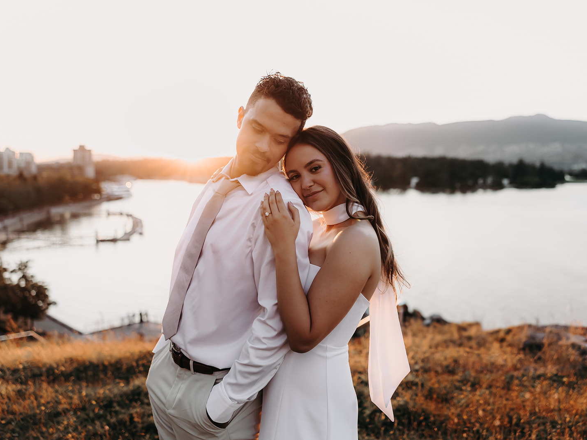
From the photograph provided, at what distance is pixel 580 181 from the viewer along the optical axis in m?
60.3

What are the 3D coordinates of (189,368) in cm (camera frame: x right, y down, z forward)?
(-39, 56, 149)

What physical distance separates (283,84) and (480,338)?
29.2 feet

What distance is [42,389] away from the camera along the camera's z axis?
3.69 m

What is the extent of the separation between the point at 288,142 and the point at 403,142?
8243cm

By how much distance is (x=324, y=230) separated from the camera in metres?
1.90

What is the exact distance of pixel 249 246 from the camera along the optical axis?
4.87 feet

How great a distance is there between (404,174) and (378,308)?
67.7 m

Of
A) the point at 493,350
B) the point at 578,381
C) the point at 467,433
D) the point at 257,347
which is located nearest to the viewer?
the point at 257,347

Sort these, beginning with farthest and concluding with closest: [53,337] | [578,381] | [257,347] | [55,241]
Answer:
1. [55,241]
2. [53,337]
3. [578,381]
4. [257,347]

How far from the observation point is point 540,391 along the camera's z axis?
3.90m

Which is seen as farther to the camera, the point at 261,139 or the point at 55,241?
the point at 55,241

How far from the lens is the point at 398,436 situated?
10.1 feet

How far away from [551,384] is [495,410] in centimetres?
127

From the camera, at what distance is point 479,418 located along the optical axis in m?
3.26

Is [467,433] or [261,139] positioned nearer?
[261,139]

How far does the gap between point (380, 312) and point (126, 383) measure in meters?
3.28

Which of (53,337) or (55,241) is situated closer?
(53,337)

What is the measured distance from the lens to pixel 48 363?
4535 mm

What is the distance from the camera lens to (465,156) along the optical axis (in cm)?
7298

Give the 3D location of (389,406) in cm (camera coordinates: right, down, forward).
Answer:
(51, 100, 211)

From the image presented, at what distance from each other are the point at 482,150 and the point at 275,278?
8424 cm

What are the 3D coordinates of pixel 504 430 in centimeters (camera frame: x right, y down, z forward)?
(168, 167, 314)
